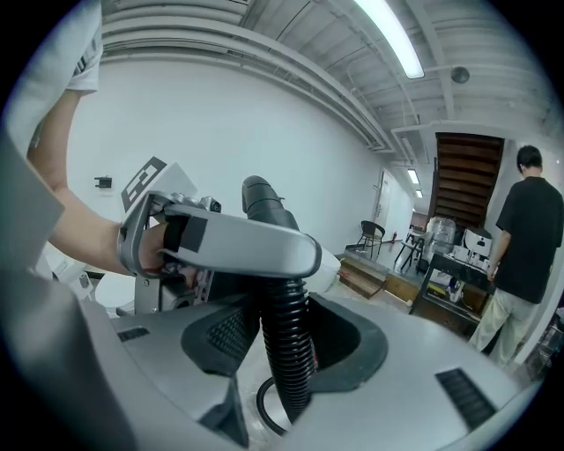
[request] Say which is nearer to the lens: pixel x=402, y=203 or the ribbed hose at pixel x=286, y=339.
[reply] The ribbed hose at pixel x=286, y=339.
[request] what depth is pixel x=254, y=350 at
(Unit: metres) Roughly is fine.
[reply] 0.8m.
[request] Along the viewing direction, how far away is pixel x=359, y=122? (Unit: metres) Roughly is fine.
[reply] 1.7m.
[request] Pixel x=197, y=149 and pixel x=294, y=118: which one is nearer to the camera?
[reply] Pixel x=197, y=149.
